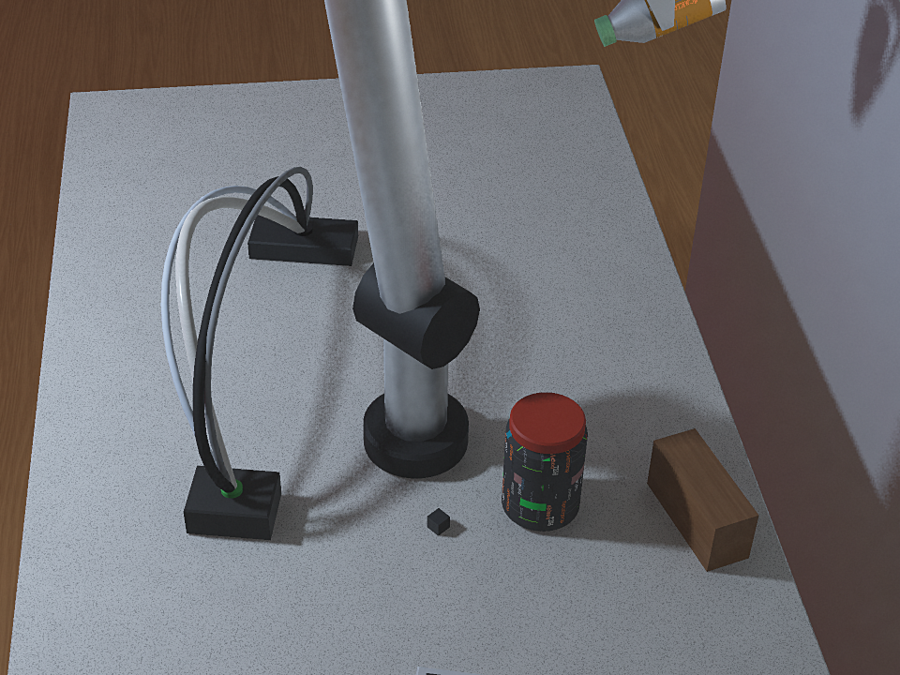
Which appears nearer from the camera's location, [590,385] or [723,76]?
[590,385]

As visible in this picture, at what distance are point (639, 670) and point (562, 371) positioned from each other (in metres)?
0.41

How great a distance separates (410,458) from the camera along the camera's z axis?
60.78 inches

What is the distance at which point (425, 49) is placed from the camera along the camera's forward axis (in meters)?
3.74

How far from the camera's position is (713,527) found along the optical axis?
144.1 centimetres

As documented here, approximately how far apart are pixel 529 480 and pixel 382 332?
0.667 feet

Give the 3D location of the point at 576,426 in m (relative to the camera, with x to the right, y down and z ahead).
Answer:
(0.122, 0.086, 1.448)

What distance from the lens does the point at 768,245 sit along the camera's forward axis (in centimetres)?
206.9

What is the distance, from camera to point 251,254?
1.83 metres

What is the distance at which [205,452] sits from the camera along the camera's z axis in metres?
1.44

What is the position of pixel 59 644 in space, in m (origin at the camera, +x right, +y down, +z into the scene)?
(-0.365, 0.287, 1.402)

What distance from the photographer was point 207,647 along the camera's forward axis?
1.40m

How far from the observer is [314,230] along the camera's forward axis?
6.011 feet

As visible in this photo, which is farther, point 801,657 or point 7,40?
point 7,40

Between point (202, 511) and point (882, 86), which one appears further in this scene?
point (882, 86)

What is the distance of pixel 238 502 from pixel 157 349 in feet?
0.96

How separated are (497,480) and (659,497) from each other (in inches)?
6.64
